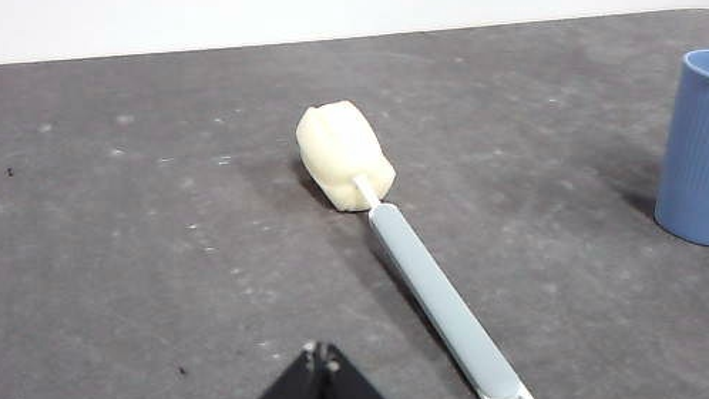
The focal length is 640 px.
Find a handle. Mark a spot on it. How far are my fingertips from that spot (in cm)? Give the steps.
Where the fingertips would meet: pixel (320, 367), depth ≈ 13.3 cm
Handle: pixel (489, 371), depth ≈ 29.3 cm
Forward = object depth - fingertip depth = 29.3 - 13.3 = 16.0 cm
Right of the fingertips ≈ 7.6 cm
Down from the fingertips ≈ 3.4 cm
Distance = √(forward² + right² + down²) = √(16.0² + 7.6² + 3.4²) = 18.0 cm
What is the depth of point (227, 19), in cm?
76.2
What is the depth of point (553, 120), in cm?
60.6
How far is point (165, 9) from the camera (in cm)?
73.0
